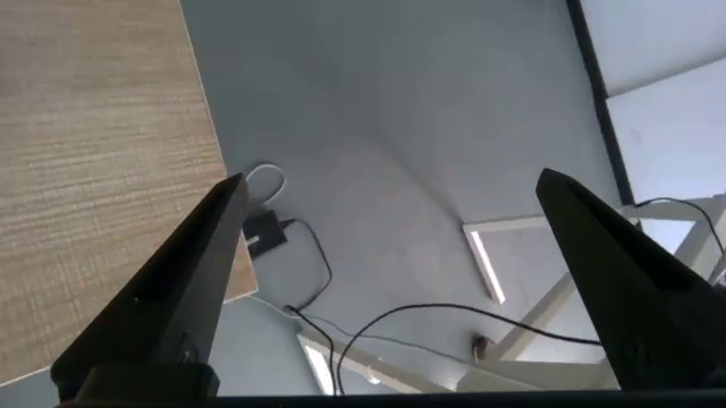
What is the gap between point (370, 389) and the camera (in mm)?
1051
